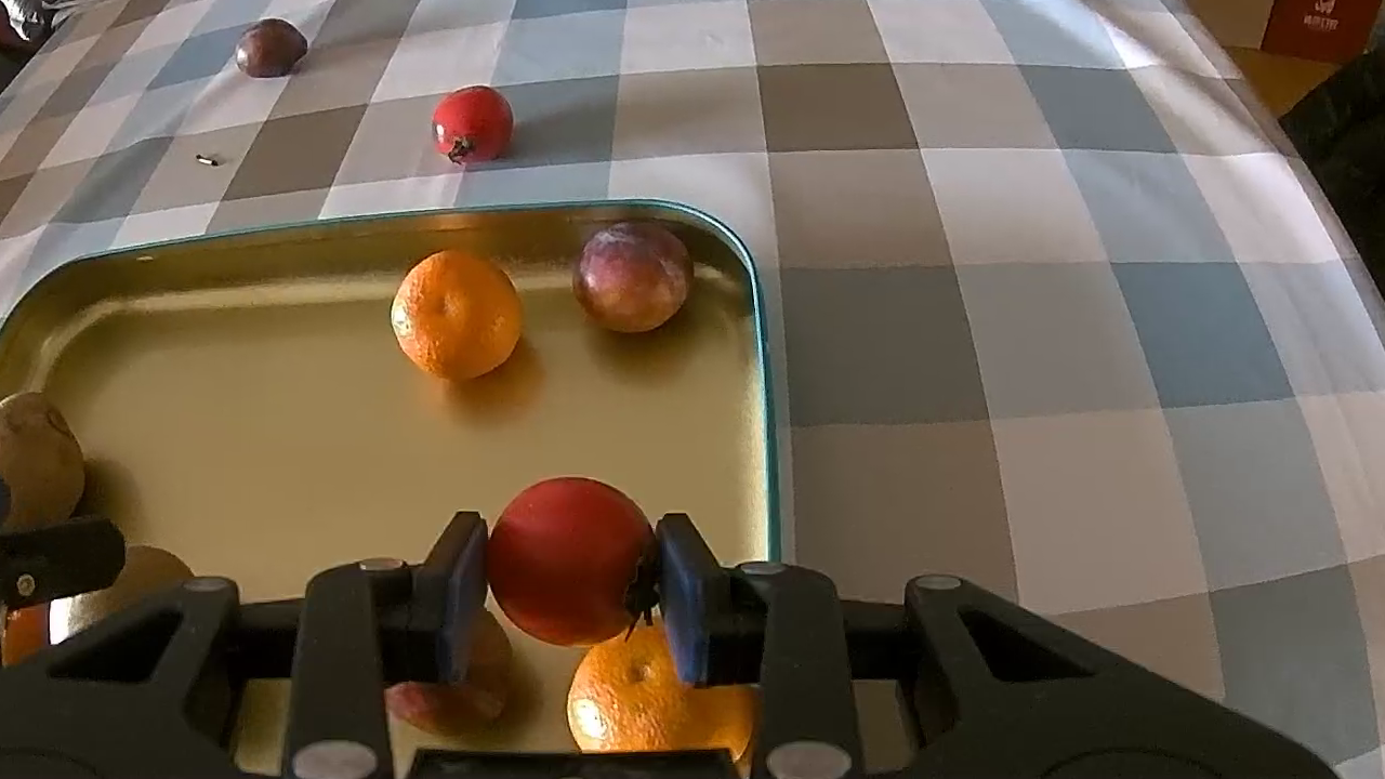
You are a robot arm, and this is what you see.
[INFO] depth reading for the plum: 10 inches.
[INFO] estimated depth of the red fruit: 5 inches.
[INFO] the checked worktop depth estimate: 12 inches.
